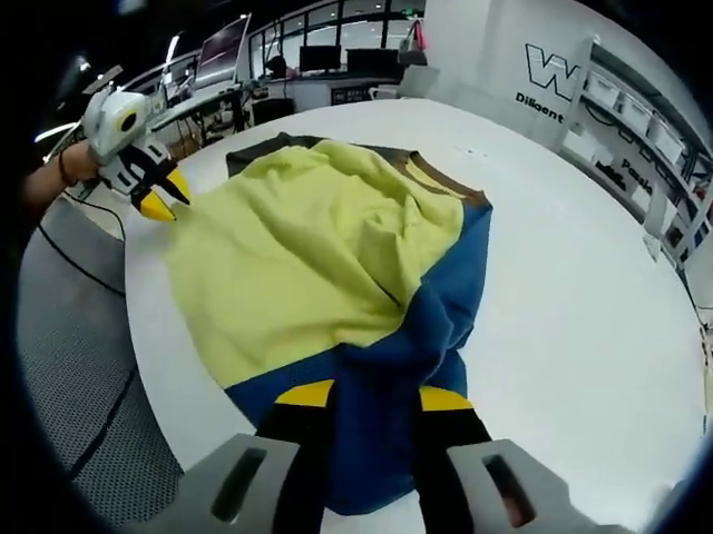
The segment joining the surface at 381,308 and the surface at 354,363 has a length of 1.9 inches.
The segment joining the surface at 517,299 and the surface at 231,342 has a length of 10.8 inches.
The segment joining the surface at 205,157 and the surface at 335,241 has a length of 18.1 inches.
Measured from the camera, the surface at 381,308 is 6.9 inches away.
Along the camera's viewing axis, the surface at 489,303 is 8.3 inches out.
The z-distance from the camera to the surface at 205,157 is 15.1 inches.
